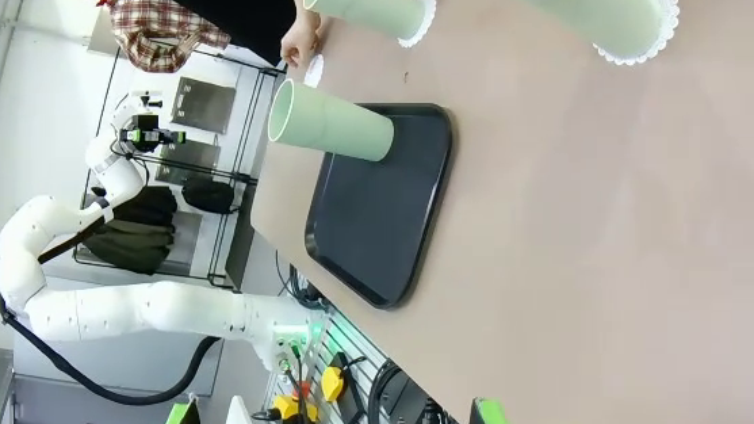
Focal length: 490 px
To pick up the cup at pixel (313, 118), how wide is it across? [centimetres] 7 centimetres
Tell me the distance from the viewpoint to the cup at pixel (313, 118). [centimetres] 59 centimetres
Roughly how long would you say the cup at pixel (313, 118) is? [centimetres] 17 centimetres
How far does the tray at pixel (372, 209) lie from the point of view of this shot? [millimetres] 682 millimetres
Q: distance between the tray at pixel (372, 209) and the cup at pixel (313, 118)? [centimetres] 16 centimetres
